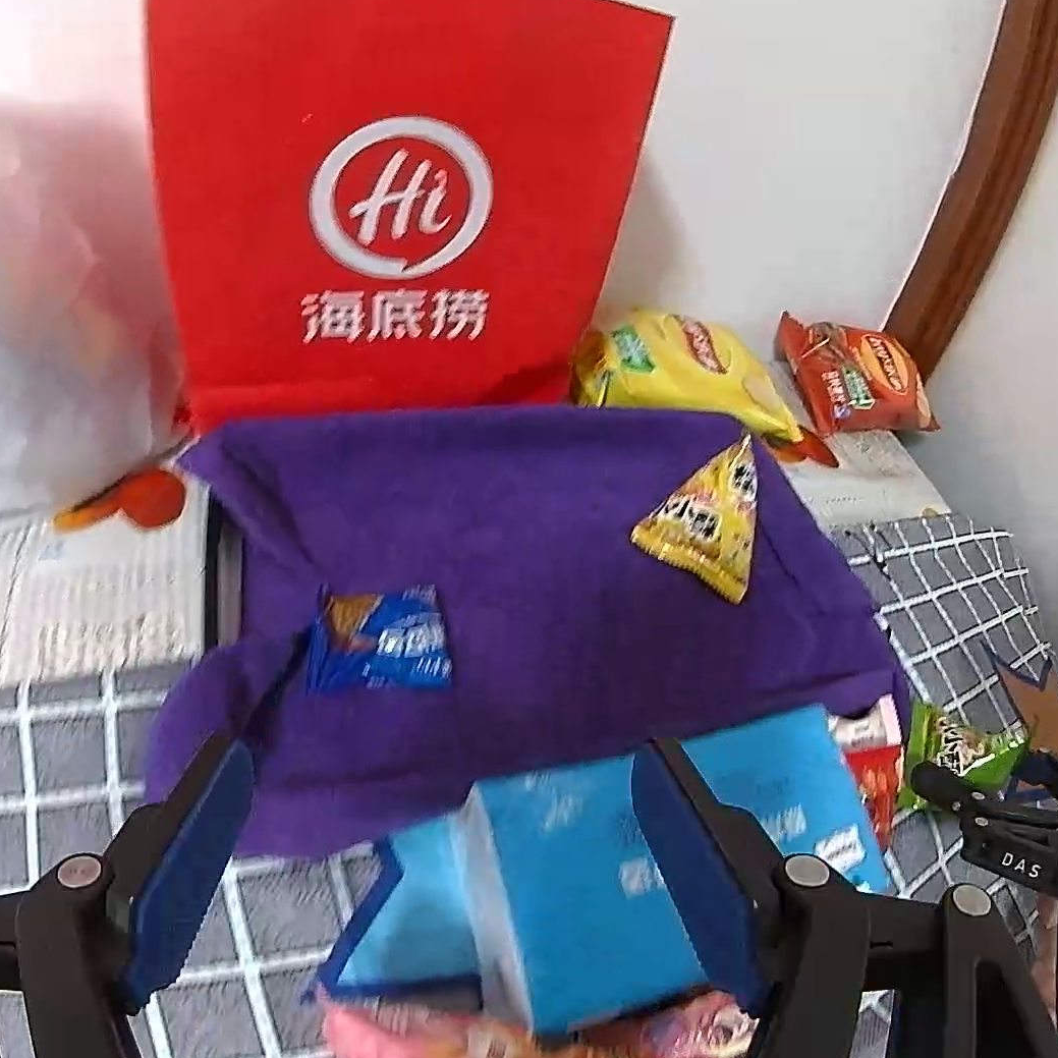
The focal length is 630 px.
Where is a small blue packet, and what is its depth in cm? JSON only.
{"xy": [381, 654], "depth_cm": 26.2}
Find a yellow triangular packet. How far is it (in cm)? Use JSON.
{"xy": [708, 515], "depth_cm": 31.6}
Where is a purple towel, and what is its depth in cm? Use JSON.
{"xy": [504, 525], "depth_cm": 33.4}
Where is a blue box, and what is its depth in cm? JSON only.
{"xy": [556, 902], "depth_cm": 17.1}
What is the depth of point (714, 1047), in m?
0.154
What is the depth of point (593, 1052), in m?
0.137
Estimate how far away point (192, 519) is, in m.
0.322
